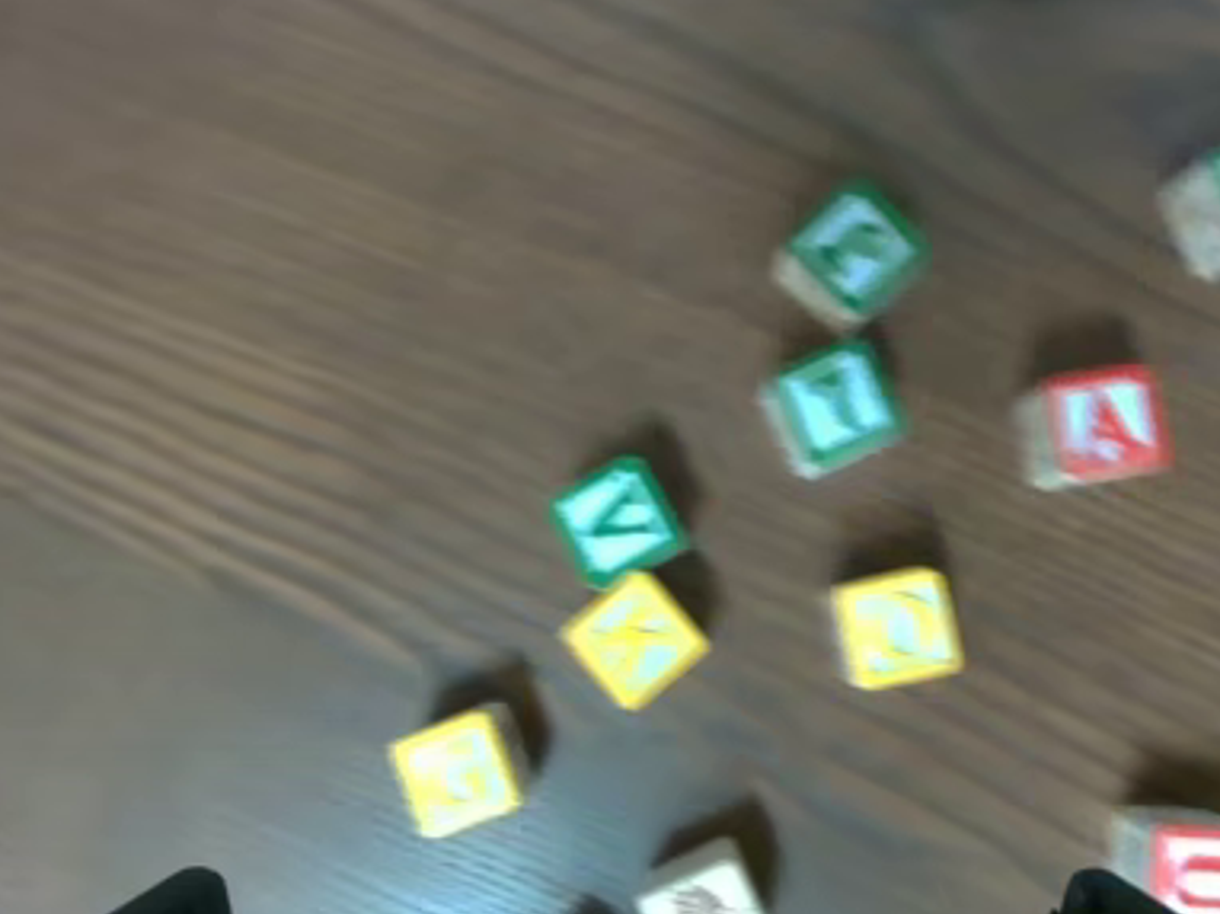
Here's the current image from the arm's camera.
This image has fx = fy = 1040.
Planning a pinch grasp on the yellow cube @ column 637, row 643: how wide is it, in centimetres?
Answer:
3.1 cm
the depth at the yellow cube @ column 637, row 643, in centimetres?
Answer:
30.2 cm
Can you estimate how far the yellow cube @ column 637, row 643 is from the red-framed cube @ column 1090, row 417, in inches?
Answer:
5.7 in
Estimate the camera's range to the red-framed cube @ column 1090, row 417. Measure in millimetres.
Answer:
296 mm
